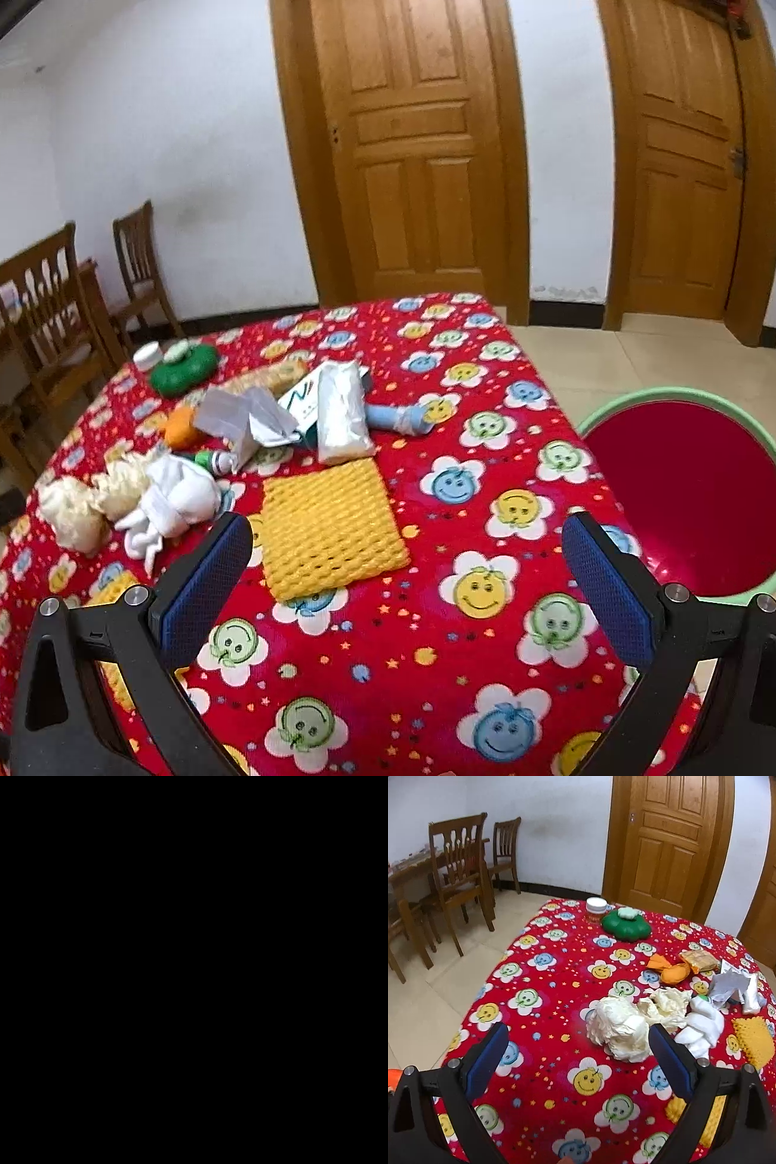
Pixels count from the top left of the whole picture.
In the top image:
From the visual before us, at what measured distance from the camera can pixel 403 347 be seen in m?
0.374

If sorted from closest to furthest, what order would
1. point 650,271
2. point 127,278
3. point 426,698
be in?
point 426,698 < point 650,271 < point 127,278

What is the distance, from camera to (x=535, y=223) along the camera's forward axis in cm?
128.9

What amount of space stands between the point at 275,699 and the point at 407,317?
39.3 cm

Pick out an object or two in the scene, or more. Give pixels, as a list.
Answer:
- yellow foam net (330, 525)

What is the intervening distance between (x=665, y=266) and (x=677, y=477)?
65.53 inches

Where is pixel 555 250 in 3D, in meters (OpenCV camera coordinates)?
(0.677, -0.576, 1.332)

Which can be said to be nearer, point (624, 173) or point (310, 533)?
point (310, 533)

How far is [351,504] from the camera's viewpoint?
0.639ft

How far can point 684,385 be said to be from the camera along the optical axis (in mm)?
1071

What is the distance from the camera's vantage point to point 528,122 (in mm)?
1053

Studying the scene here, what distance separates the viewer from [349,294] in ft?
6.108

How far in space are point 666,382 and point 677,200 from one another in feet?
3.111

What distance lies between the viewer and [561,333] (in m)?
1.470

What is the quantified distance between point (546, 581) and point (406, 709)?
0.092 m

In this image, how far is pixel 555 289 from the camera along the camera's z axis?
4.709ft

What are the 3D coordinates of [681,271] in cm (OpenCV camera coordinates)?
(147.2, -62.3, 136.8)

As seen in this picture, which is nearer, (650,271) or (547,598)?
(547,598)
